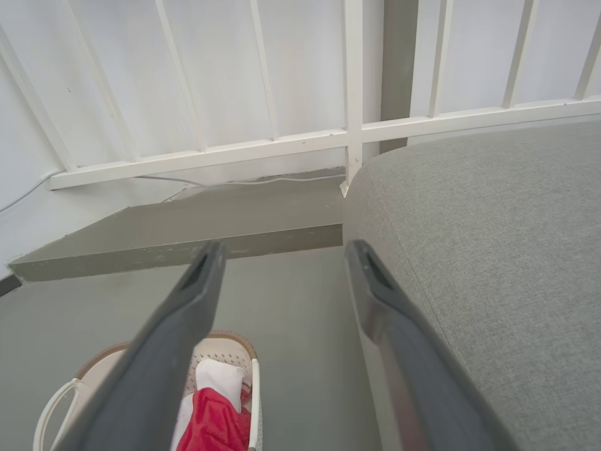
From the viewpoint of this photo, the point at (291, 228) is 785 millimeters away.
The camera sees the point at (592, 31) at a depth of 753 millimeters.
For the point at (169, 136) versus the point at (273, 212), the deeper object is the point at (169, 136).
